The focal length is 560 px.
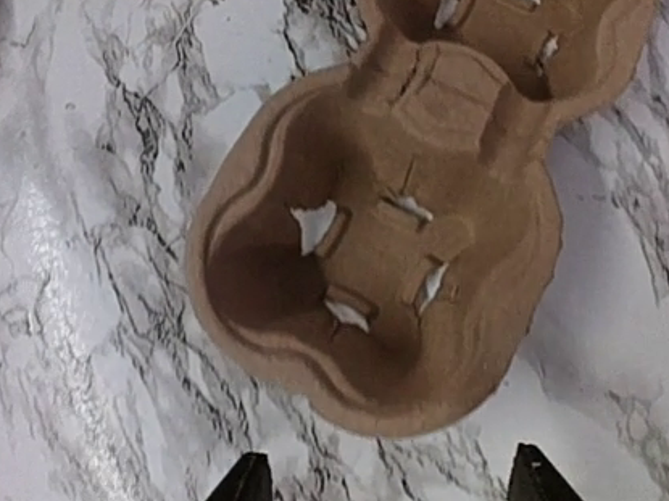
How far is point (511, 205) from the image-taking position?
0.563 ft

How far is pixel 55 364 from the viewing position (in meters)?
0.211

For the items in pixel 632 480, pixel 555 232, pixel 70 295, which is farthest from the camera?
pixel 70 295

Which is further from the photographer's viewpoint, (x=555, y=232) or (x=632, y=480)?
(x=632, y=480)

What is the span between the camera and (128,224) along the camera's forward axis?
0.711ft

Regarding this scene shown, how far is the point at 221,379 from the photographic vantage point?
0.204m

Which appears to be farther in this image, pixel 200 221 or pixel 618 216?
pixel 618 216

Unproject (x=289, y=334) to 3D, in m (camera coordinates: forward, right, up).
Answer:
(0.166, -0.014, -0.025)

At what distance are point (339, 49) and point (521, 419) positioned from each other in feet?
0.537

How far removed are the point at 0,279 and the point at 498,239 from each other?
0.684 feet

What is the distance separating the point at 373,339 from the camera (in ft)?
0.644

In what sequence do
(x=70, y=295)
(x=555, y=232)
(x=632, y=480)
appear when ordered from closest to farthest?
(x=555, y=232) → (x=632, y=480) → (x=70, y=295)

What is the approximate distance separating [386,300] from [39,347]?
0.481 feet

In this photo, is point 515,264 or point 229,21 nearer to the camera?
point 515,264

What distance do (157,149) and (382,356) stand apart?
0.404 ft

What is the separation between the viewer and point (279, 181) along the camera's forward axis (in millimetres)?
174

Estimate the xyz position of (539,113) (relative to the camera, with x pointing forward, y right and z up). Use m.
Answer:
(0.172, 0.068, 0.045)

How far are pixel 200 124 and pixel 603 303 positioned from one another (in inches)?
6.90

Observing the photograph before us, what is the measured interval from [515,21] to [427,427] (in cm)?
16.8

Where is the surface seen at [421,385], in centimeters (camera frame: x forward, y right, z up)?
(16.2, 2.6, -4.1)

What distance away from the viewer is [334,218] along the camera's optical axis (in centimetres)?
20.6

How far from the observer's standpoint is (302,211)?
0.208 meters

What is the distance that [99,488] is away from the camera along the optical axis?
202mm
